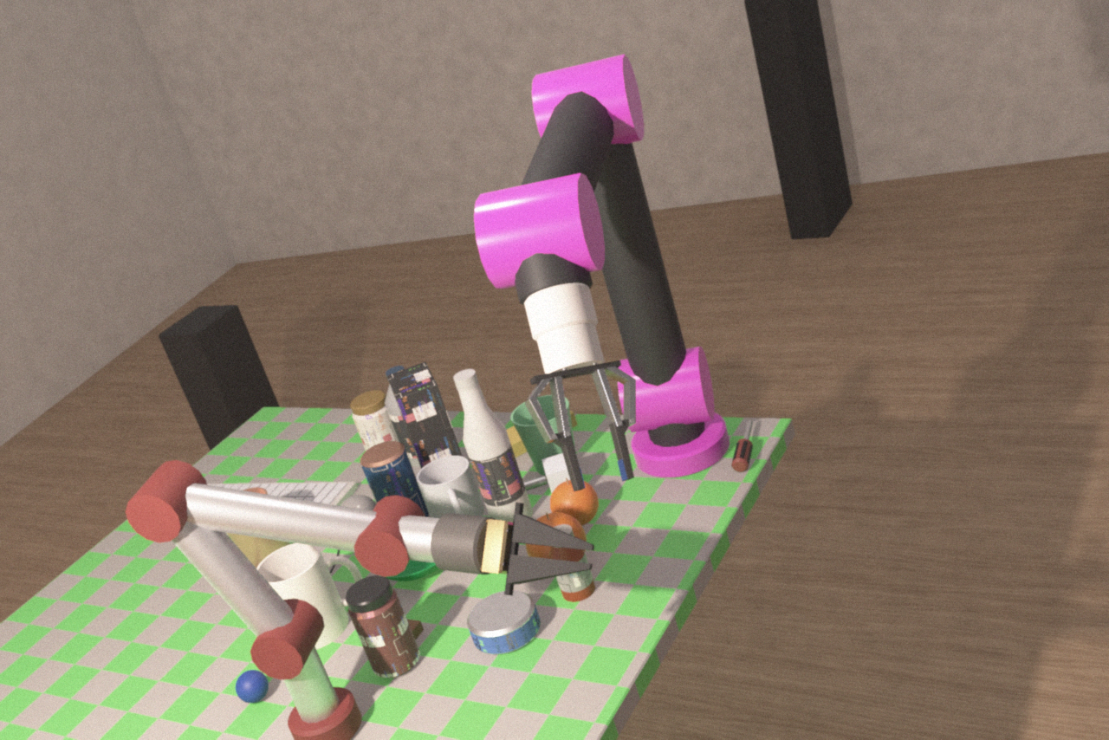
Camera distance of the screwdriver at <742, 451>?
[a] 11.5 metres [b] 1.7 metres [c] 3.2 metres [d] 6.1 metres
b

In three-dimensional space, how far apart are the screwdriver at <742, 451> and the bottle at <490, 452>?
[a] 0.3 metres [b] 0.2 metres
a

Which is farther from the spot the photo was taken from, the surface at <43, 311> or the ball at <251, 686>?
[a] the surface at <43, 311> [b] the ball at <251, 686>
a

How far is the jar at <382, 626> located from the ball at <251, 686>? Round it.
0.2 metres

